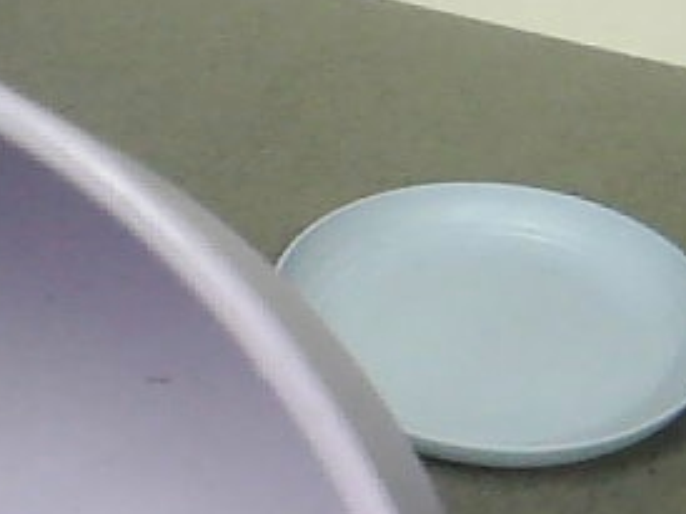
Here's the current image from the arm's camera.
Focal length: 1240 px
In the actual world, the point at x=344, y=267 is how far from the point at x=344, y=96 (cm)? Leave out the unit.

21.9

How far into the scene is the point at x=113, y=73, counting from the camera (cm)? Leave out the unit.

86.3

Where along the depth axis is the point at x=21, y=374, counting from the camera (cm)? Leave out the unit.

15.9

